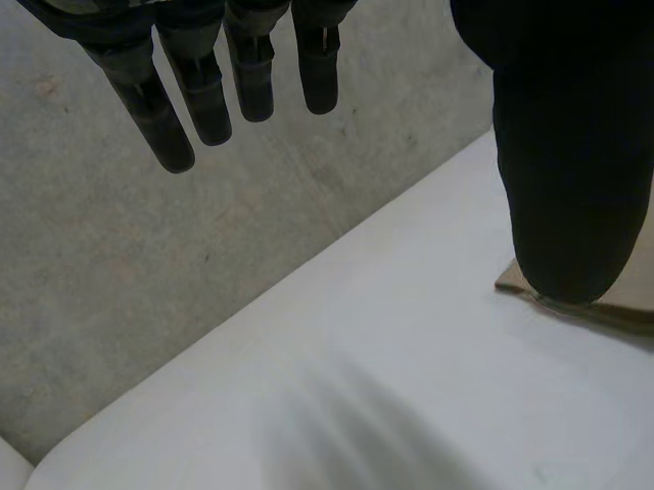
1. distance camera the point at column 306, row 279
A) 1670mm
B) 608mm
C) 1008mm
B) 608mm
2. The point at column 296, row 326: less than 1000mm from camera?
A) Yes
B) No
A) Yes
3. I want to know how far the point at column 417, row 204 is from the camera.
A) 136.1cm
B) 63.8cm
B) 63.8cm
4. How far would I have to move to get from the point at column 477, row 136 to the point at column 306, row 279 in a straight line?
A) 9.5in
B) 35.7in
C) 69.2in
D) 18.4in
D) 18.4in
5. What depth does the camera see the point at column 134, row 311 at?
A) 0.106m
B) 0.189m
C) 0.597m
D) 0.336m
C) 0.597m
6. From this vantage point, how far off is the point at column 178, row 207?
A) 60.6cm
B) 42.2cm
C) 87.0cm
A) 60.6cm
